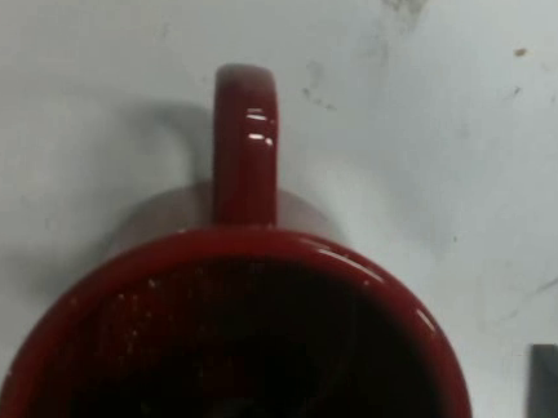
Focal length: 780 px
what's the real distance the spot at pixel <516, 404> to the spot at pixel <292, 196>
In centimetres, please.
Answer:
10
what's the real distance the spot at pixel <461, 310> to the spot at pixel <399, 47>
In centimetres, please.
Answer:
8
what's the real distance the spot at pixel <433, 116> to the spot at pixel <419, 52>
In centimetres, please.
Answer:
2
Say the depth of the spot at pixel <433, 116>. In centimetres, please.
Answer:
23
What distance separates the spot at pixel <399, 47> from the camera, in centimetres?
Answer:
22
